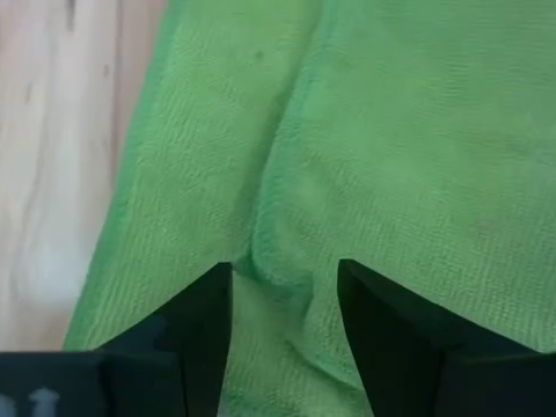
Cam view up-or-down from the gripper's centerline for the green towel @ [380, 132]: Up
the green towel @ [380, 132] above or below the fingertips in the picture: Above
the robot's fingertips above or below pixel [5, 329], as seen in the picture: Above
